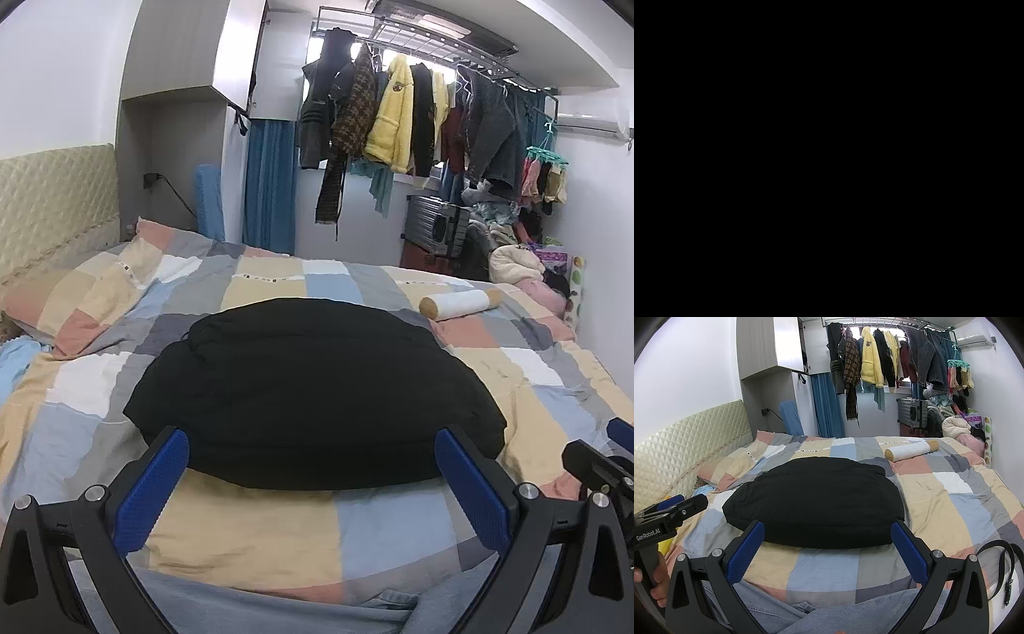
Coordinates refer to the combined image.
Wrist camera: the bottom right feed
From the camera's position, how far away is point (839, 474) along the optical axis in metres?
0.429

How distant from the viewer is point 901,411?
1.984m

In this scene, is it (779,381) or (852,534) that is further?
(779,381)

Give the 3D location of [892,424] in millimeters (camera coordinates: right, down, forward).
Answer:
(1122, -925, 2299)

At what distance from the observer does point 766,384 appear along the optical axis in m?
1.468

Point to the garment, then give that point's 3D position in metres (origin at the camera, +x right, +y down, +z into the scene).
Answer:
(814, 502), at (-0.030, 0.057, 0.352)

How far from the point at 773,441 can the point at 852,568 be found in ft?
3.741

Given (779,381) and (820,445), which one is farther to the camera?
(779,381)

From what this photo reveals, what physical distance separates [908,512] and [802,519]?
330mm

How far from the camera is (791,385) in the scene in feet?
4.755

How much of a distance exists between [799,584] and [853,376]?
150.1 cm

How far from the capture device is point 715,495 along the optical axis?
2.101 ft

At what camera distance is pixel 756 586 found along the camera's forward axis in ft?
0.898

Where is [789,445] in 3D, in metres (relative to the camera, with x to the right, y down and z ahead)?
(-0.300, -0.261, 1.152)

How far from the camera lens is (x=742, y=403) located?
3.979 ft

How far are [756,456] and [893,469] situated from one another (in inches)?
35.22

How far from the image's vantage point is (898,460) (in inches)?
27.95

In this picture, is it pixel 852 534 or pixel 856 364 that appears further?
pixel 856 364

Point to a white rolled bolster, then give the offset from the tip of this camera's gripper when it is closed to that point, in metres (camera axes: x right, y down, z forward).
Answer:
[911,449], offset (0.463, -0.191, 0.592)
